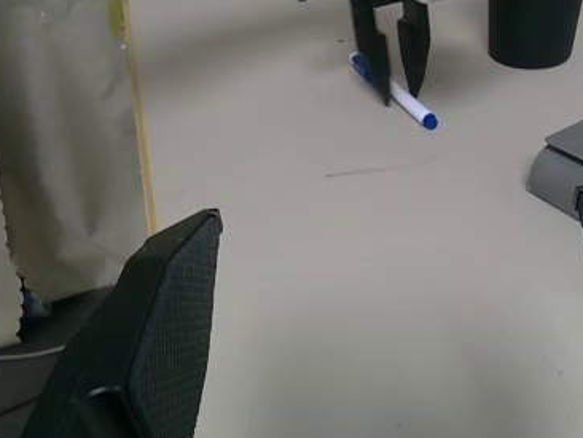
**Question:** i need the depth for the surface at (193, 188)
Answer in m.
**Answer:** 0.349 m

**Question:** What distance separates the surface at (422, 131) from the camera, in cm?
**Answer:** 36.6 cm

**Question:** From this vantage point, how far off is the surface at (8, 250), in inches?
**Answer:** 49.5 in

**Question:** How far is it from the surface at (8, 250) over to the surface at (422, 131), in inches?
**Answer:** 42.9 in

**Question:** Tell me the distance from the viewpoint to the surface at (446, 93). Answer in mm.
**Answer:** 400 mm

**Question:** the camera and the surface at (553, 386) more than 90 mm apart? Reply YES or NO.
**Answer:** YES

